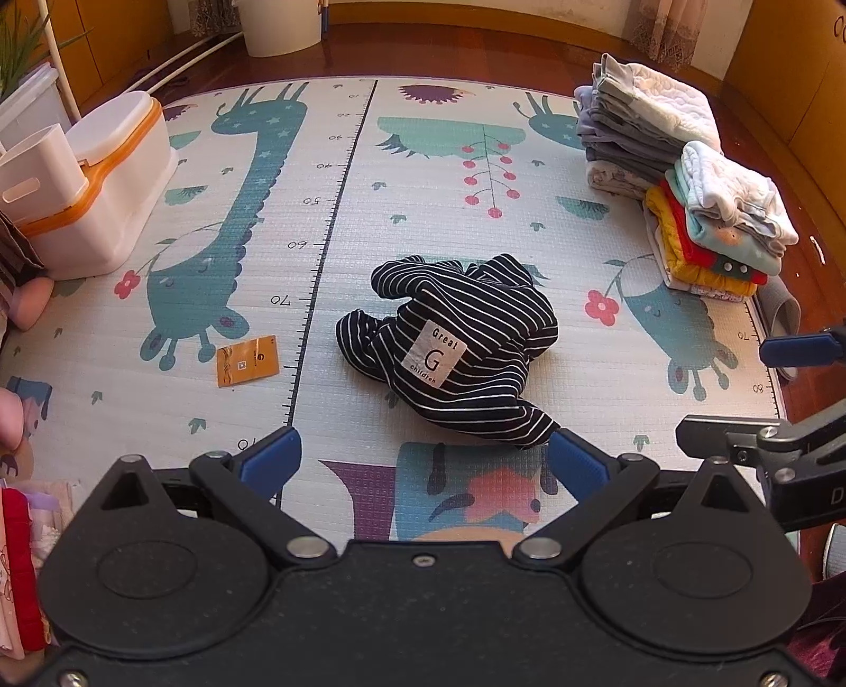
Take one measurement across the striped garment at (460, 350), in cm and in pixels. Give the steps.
Physical size ≈ 24.9 cm
Opposite edges: (342, 352), (546, 350)
Size in the image = sqrt((546 - 342)^2 + (352 - 350)^2) = 204 px
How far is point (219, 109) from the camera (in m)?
0.803
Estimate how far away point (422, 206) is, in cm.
61.7
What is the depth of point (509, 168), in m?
0.685
